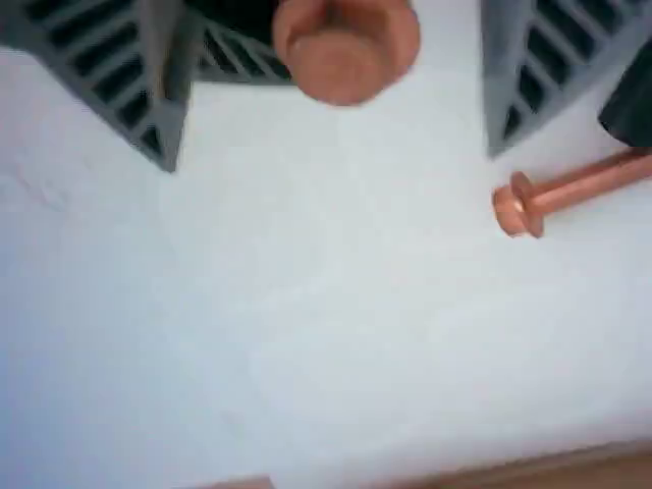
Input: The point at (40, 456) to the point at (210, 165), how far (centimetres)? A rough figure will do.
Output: 18 centimetres
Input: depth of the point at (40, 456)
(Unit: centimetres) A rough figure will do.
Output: 21 centimetres
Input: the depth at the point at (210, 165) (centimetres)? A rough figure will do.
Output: 29 centimetres
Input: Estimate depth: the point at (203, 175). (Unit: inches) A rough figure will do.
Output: 11 inches
